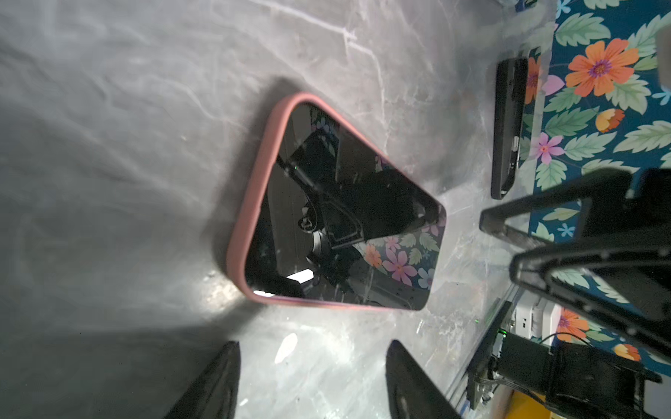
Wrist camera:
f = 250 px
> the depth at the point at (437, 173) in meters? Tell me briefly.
Around 0.209 metres.
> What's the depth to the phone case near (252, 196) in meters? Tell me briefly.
About 0.085 metres from the camera.
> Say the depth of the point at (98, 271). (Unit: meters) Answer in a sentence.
That's 0.062 metres.
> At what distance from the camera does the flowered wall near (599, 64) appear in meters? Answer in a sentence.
It's roughly 0.508 metres from the lens.
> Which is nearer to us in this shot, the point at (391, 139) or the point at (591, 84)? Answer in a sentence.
The point at (391, 139) is closer.
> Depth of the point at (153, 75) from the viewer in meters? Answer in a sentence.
I'd estimate 0.066 metres.
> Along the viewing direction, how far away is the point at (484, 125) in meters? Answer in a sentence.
That's 0.280 metres.
